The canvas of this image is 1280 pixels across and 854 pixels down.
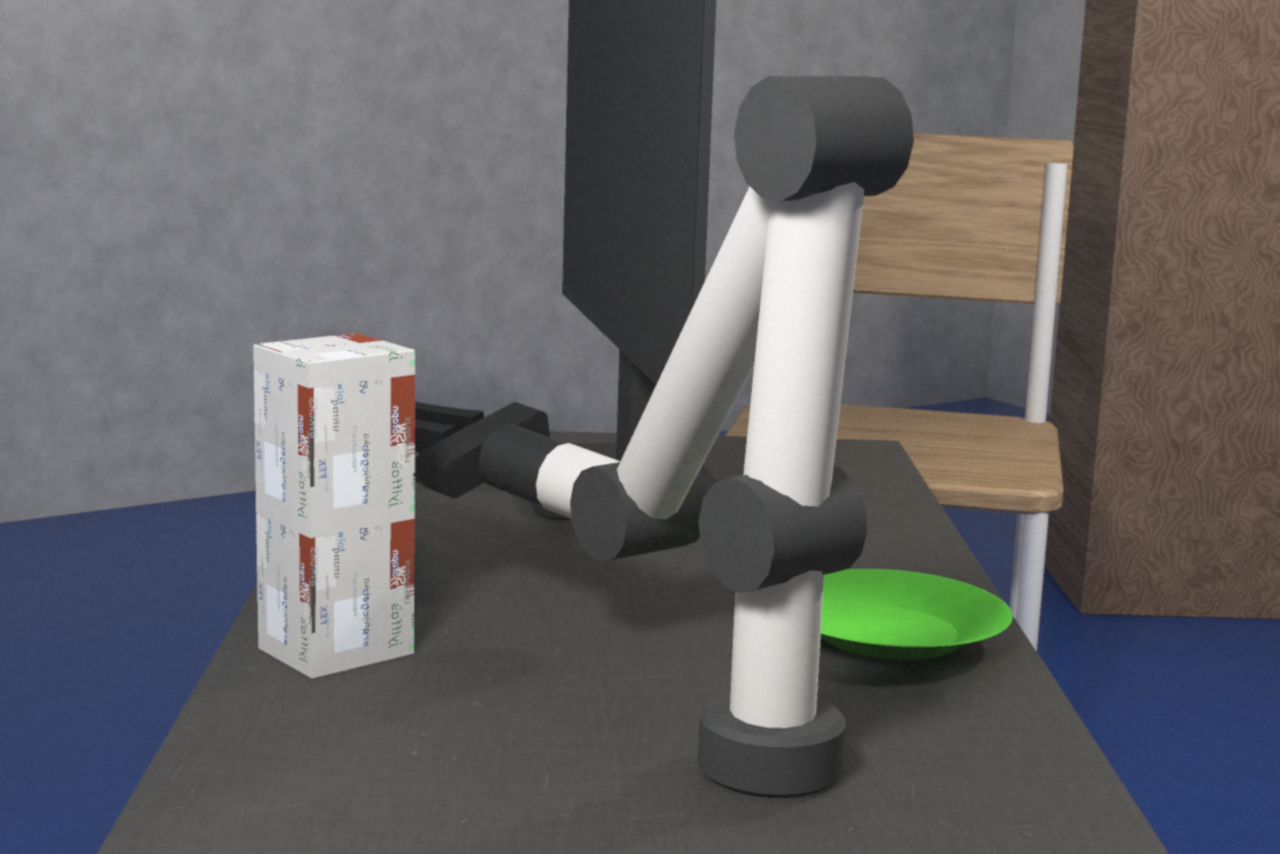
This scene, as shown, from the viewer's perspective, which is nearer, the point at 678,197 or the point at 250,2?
the point at 678,197

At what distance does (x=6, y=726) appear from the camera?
8.399 ft

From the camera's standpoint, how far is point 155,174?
353.4cm

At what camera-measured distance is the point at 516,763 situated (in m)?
1.014

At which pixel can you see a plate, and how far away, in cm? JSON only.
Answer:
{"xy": [906, 613], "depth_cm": 127.2}

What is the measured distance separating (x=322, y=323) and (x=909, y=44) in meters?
1.676

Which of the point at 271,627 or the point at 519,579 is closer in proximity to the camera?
the point at 271,627

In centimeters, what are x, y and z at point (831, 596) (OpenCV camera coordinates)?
(13.4, 11.9, 128.3)

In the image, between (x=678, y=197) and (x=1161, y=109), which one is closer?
(x=678, y=197)

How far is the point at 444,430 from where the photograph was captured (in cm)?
126.5

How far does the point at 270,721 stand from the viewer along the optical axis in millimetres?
1061

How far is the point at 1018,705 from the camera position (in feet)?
3.683

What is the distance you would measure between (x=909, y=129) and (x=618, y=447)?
2.398 feet

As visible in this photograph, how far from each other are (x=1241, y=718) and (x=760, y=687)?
6.451ft

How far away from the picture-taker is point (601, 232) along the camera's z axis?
5.314 ft

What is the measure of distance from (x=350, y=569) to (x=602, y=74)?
0.635 m

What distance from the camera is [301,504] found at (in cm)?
110.9

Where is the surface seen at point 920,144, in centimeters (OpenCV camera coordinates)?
(38.6, -38.9, 251.9)
